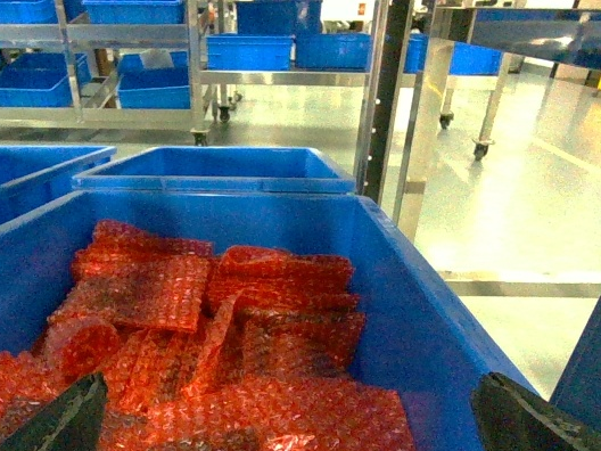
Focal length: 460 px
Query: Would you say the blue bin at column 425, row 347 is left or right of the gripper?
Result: Right
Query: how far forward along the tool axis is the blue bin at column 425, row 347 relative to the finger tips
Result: 5.6 inches
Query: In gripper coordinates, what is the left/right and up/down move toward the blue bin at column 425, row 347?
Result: 3.8 inches right, 3.9 inches down
